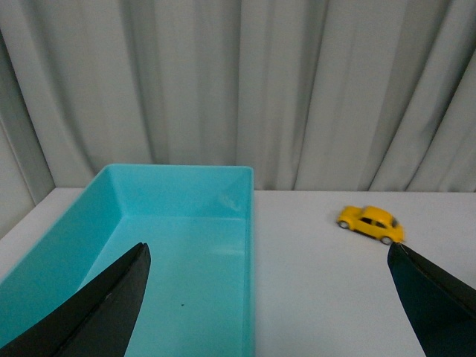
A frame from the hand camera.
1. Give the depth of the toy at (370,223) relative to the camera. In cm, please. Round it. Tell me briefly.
The toy at (370,223) appears at a camera distance of 48 cm.
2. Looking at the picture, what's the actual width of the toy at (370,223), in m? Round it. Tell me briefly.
The toy at (370,223) is roughly 0.05 m across.
